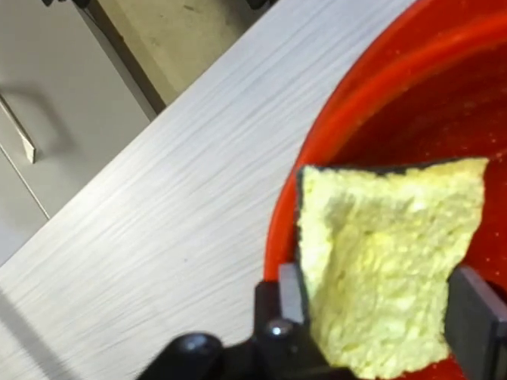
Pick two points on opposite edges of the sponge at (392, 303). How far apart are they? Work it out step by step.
Physical span: about 6.3 cm
Edge pixels: (392, 171), (392, 378)
Span in the image = 378 - 171 = 207 px
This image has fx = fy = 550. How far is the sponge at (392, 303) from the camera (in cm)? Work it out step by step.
Distance = focal length * physical span / span in the image = 550 * 6.3 / 207 = 16.7 cm
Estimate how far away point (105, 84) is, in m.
1.281
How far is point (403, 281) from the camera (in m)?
0.161
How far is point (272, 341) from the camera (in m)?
0.123
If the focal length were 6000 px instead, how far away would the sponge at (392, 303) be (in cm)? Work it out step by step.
Distance = focal length * physical span / span in the image = 6000 * 6.3 / 207 = 182.6 cm
